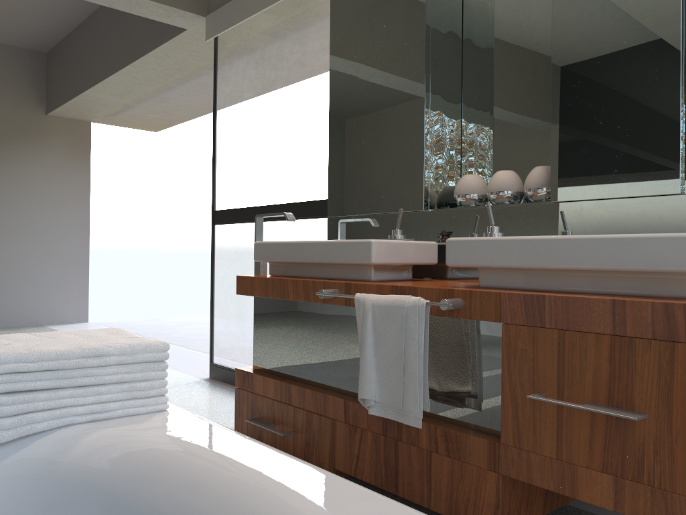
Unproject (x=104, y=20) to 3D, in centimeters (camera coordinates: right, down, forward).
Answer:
(-209, -202, 520)

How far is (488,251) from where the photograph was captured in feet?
5.51

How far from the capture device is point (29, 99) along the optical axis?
645 centimetres

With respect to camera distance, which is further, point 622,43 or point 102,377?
point 622,43

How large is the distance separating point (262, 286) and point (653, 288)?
1482mm

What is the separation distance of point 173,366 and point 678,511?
3.55 meters

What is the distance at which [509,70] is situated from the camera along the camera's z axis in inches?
92.7

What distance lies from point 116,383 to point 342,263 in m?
1.18

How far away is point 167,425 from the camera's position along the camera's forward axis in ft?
3.32

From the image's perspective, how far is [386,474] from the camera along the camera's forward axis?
1.88 metres

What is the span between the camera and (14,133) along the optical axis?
20.9ft

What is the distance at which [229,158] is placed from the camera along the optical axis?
634cm

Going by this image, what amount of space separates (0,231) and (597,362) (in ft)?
21.2

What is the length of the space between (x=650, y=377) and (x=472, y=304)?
0.49 meters

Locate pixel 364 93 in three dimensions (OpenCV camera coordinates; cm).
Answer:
(9, -70, 264)

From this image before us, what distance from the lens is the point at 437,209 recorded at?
2353 mm

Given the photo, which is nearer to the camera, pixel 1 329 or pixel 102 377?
pixel 102 377

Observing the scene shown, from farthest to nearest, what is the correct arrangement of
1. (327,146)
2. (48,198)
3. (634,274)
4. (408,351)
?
(48,198)
(327,146)
(408,351)
(634,274)

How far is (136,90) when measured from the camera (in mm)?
5508

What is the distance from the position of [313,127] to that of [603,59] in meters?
3.85

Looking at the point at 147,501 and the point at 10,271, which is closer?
the point at 147,501

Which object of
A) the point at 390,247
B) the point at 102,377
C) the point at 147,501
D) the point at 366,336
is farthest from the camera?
the point at 390,247

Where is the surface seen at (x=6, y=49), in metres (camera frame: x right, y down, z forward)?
(-3.57, -2.14, 6.30)
